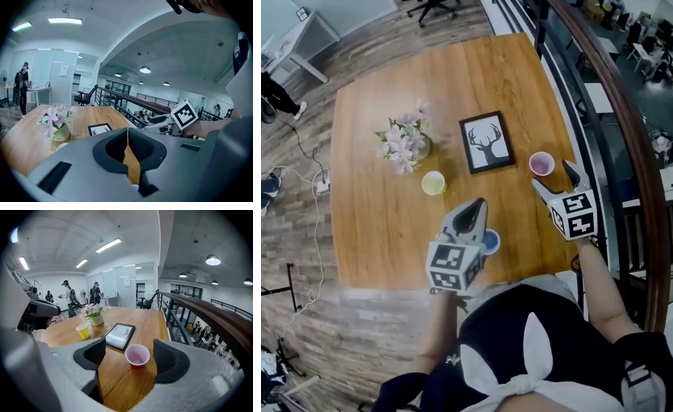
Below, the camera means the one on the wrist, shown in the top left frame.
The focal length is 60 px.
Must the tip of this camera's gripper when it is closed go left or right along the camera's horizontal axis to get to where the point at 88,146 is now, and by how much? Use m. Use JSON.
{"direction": "left", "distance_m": 0.049}

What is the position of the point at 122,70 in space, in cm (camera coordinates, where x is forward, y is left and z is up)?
(542.3, 38.6, 274.5)

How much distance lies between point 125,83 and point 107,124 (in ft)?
19.568

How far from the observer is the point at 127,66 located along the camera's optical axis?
15.178ft

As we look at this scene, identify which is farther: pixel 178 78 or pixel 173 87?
pixel 173 87

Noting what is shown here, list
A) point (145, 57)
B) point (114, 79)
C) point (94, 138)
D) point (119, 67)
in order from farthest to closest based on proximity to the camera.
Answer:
point (114, 79), point (119, 67), point (145, 57), point (94, 138)

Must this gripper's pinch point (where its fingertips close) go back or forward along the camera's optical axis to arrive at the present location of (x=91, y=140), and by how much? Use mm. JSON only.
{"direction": "back", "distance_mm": 50}

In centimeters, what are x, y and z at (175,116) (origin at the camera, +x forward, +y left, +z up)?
(14.6, -14.8, -5.2)

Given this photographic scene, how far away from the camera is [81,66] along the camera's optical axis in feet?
10.644

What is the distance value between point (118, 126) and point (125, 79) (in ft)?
18.882

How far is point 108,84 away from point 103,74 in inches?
45.05

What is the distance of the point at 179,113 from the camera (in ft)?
0.461

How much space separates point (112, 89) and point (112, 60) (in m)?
2.802

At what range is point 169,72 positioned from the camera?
393.7cm

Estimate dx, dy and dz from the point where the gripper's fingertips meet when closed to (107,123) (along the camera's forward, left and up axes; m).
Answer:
(0.342, 0.169, -0.146)

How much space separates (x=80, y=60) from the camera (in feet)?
9.847

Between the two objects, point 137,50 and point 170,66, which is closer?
point 137,50

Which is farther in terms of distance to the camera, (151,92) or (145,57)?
(151,92)

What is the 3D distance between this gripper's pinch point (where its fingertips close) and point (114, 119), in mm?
485

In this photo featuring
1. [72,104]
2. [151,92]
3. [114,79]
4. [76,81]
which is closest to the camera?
[72,104]

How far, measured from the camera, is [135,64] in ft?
13.301

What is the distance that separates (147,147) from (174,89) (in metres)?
7.030

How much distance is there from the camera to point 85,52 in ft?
6.250

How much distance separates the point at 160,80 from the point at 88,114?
6491 millimetres

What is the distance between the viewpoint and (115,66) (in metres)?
5.014

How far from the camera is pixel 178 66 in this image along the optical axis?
2881 mm

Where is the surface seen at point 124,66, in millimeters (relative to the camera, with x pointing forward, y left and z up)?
(4891, 180, 2864)
